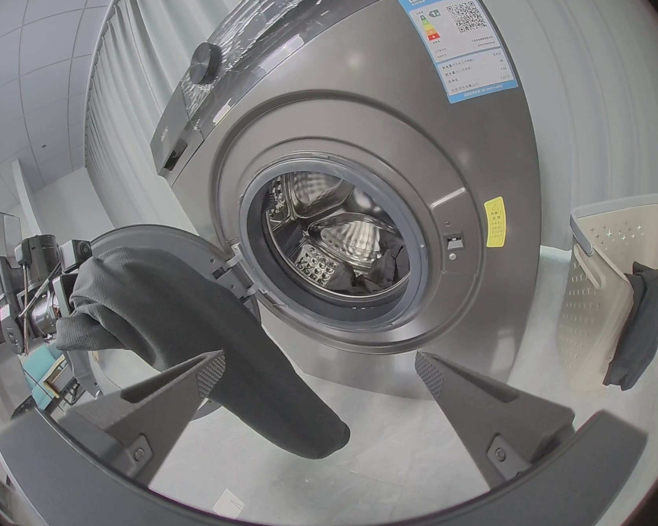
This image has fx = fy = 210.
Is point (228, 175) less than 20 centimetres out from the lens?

No

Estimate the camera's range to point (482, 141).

13.8 centimetres

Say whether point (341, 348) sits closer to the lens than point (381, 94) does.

No

